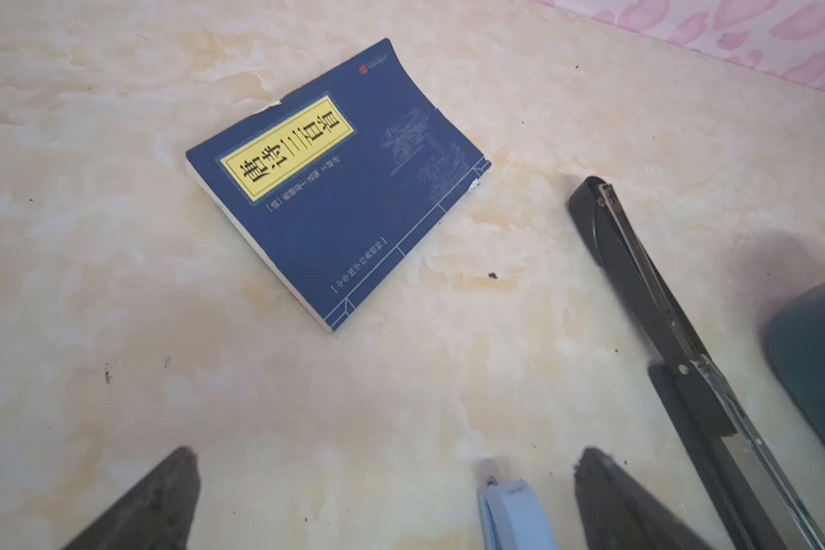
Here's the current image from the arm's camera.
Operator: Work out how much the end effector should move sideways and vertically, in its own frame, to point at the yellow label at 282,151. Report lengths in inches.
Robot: 2.4 in to the left and 0.9 in up.
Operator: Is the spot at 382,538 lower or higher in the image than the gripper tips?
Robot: Lower.
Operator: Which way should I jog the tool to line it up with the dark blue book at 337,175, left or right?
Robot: Left.
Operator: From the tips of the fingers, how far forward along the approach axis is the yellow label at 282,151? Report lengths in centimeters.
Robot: 19.3 cm.
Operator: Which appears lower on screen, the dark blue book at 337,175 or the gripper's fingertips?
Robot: The gripper's fingertips.
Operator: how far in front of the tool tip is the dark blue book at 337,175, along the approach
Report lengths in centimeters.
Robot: 19.7 cm.
